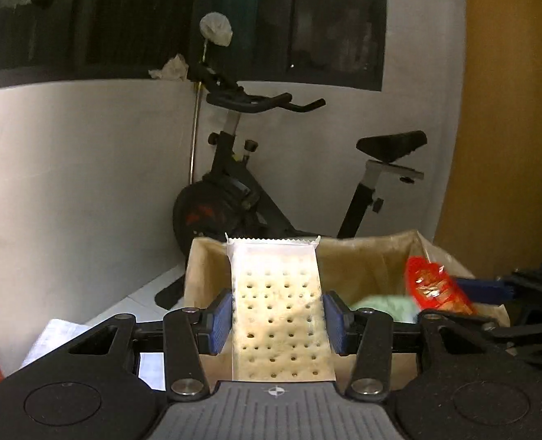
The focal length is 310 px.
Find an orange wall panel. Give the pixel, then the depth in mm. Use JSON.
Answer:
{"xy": [509, 111], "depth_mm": 474}

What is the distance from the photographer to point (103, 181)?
1.090 meters

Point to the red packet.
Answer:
(436, 287)

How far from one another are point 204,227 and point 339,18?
1146 millimetres

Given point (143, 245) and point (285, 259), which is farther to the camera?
point (143, 245)

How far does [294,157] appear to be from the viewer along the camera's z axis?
4.468 feet

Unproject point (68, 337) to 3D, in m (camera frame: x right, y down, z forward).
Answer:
(-0.371, 0.213, 0.437)

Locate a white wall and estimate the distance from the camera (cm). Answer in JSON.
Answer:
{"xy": [59, 193], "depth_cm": 91.1}

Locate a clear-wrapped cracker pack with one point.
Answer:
(278, 312)

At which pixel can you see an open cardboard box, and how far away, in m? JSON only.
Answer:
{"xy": [370, 259], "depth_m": 0.388}

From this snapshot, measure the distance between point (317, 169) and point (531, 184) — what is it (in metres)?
0.932

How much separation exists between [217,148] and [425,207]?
0.888 metres

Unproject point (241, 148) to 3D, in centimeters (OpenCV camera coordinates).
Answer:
(-12.2, -29.1, 121.7)

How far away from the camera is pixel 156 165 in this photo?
133.7 cm

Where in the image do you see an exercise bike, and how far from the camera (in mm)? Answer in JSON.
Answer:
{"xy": [251, 189], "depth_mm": 1200}

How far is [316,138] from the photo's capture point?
4.225ft

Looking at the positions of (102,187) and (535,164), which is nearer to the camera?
(535,164)

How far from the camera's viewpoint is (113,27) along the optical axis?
3.355 ft

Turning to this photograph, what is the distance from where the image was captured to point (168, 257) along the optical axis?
1534mm

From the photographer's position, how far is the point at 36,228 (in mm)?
839

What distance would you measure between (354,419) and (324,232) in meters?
1.377

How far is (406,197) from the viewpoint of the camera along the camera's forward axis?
1165 millimetres

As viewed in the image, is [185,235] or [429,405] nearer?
[429,405]
